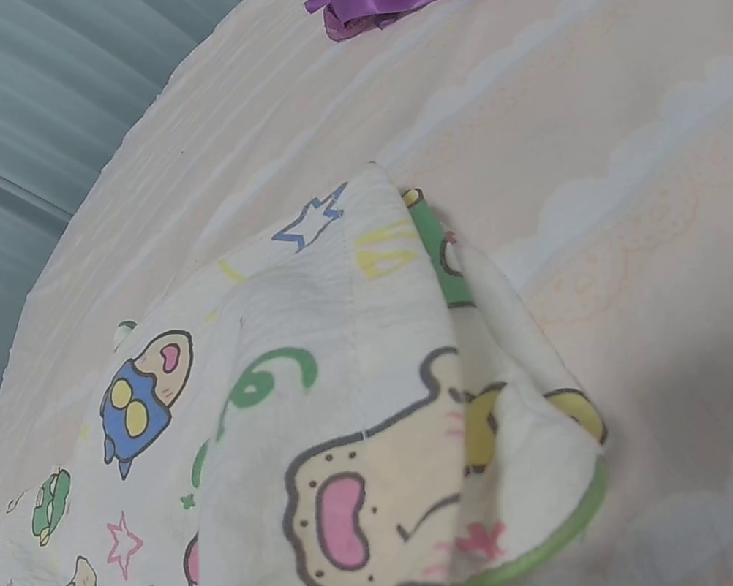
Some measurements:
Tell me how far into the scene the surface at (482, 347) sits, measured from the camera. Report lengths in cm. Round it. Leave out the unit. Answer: 10
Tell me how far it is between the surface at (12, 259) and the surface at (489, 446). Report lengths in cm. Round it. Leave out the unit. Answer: 179
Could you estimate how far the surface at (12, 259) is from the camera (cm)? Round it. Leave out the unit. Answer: 114
